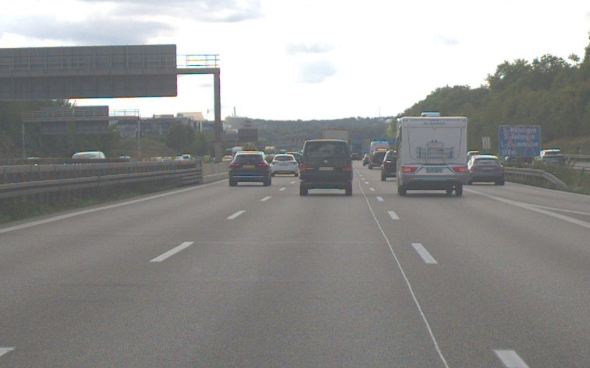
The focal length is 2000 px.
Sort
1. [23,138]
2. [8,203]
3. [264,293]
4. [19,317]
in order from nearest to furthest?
[19,317] < [264,293] < [8,203] < [23,138]

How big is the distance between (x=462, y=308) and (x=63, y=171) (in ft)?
120

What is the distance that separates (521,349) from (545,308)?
402cm

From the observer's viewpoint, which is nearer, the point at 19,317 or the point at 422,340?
the point at 422,340

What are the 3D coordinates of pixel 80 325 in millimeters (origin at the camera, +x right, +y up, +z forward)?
(-1809, -1191, 16953)

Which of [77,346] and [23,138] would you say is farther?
[23,138]

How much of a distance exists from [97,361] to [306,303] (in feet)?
17.5

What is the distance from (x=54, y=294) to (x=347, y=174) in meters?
48.8

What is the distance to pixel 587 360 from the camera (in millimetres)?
14326

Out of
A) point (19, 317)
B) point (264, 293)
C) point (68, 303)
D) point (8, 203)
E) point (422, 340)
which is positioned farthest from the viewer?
point (8, 203)

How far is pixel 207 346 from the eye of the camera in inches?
604

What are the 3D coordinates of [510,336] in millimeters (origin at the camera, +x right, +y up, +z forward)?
(1733, -1225, 16053)

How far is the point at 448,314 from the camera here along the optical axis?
18094 mm

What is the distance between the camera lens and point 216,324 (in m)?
17.1

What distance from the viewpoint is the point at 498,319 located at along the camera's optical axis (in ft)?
58.0

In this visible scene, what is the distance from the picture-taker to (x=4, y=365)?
14.0 metres

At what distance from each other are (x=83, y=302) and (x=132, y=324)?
2.04 m

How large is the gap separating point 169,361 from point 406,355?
171 cm

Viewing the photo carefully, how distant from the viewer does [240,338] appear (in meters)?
16.0

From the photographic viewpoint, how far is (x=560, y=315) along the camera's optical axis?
1807 centimetres

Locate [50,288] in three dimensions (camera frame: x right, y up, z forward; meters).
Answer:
(-2.60, -1.11, 21.34)

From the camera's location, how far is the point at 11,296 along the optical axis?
20.1m

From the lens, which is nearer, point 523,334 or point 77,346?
point 77,346
